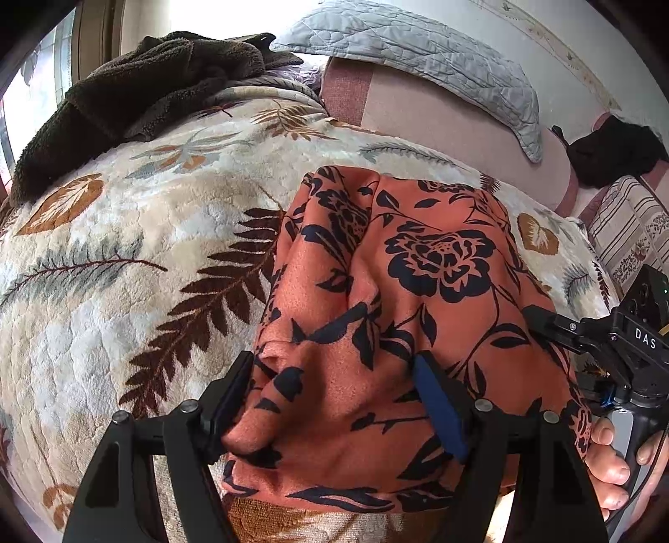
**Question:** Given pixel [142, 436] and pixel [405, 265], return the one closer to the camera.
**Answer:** pixel [142, 436]

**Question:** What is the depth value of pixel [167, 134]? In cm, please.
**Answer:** 27.8

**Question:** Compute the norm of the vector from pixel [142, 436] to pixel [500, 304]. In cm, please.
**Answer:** 16.9

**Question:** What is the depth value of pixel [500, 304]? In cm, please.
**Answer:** 11.7

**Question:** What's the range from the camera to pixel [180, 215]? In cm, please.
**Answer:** 17.6

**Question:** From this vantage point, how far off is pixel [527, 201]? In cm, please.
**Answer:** 44.2

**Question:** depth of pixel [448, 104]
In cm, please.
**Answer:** 40.5

